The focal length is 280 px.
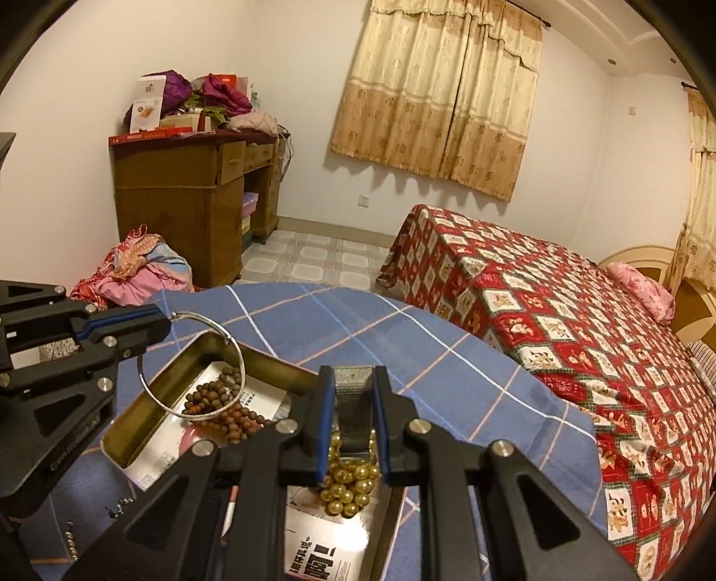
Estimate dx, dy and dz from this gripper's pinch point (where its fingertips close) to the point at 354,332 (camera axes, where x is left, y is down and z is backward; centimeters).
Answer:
(-0.5, -0.3, -20.5)

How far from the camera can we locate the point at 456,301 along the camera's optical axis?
70.5cm

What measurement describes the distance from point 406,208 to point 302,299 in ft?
6.553

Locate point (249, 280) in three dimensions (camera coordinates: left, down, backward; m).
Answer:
(0.571, -0.141, -1.501)

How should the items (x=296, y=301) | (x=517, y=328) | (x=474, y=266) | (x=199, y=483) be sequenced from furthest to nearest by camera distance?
(x=474, y=266), (x=517, y=328), (x=296, y=301), (x=199, y=483)

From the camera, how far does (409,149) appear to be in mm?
1773

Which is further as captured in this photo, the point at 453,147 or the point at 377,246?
the point at 377,246

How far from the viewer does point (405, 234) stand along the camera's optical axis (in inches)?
54.95

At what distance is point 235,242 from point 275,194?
2.704 ft

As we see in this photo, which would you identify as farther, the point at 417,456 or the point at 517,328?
the point at 517,328

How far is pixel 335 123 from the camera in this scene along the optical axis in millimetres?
1734

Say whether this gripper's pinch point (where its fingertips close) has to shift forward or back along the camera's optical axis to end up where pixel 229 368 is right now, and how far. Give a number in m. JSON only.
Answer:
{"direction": "forward", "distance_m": 0.109}

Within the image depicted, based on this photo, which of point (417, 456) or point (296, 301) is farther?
point (296, 301)

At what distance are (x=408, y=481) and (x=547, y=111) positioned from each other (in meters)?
2.791

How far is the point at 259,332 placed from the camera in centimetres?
30.2

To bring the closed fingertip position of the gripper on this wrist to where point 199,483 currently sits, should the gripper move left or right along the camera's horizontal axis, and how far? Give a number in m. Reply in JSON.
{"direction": "left", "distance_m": 0.036}

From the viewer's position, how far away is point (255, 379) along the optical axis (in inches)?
9.79

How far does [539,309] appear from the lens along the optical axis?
50.1 centimetres

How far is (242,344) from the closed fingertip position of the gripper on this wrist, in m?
0.135

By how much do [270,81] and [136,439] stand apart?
2.305 m

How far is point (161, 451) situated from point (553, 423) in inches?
15.57

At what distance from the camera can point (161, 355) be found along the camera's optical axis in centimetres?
23.5

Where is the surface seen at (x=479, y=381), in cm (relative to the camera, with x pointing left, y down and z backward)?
(-15.9, 9.3, -29.8)

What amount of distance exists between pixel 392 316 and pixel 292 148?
6.489 feet

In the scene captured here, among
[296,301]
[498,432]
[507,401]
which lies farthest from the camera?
[296,301]

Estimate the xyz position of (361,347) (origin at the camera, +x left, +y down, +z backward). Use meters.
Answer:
(-0.014, 0.050, -0.316)

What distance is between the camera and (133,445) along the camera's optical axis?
0.479 ft
